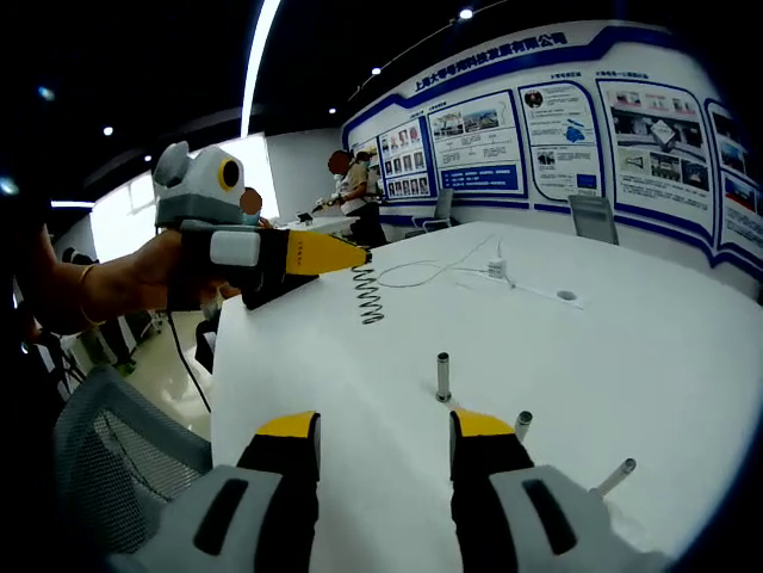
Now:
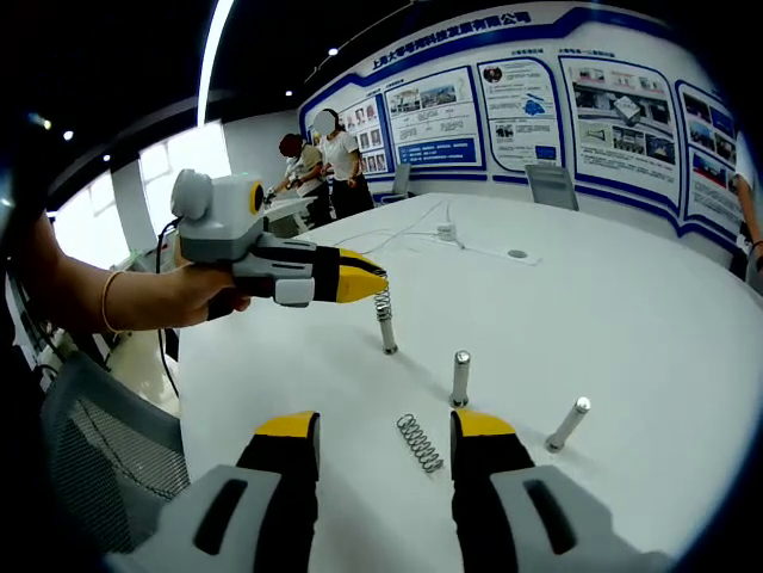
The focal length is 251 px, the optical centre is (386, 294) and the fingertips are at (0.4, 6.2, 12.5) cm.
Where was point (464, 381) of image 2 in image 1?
[523, 436]
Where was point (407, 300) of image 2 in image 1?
[460, 342]
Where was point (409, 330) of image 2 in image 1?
[462, 373]
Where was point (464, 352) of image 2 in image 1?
[526, 414]
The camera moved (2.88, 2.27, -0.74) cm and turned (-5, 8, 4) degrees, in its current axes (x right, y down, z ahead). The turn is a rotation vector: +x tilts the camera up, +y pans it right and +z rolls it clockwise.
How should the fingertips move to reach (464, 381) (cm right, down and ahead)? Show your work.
In image 1: (523, 436)
Lens distortion: too large to triangulate
Depth ≈ 18.1 cm
Right of the camera ≈ 6.1 cm
Down from the camera ≈ 6.7 cm
Offset = (right, down, depth) − fingertips = (6.1, 6.7, 18.1) − (0.4, 6.2, 12.5) = (5.7, 0.5, 5.6) cm
Between the fingers? no
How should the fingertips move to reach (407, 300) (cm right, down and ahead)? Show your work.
In image 1: (460, 342)
Lens distortion: too large to triangulate
Depth ≈ 36.5 cm
Right of the camera = (x − centre x) × depth / focal length = (407 − 386) × 36.5 / 251 = 3.1 cm
Down from the camera = (y − centre y) × depth / focal length = (300 − 294) × 36.5 / 251 = 0.9 cm
Offset = (right, down, depth) − fingertips = (3.1, 0.9, 36.5) − (0.4, 6.2, 12.5) = (2.7, -5.3, 24.0) cm
Between the fingers? no
